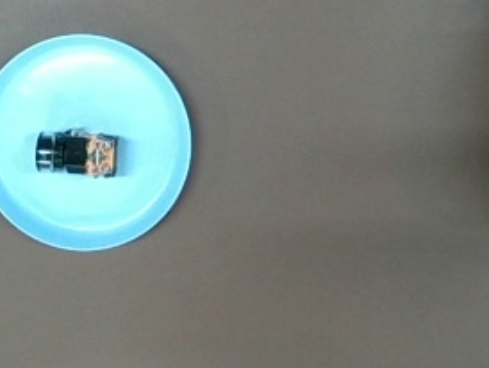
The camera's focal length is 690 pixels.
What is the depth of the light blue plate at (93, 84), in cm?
59.7
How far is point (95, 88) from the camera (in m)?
0.600
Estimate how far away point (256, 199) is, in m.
0.616
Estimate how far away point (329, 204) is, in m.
0.616
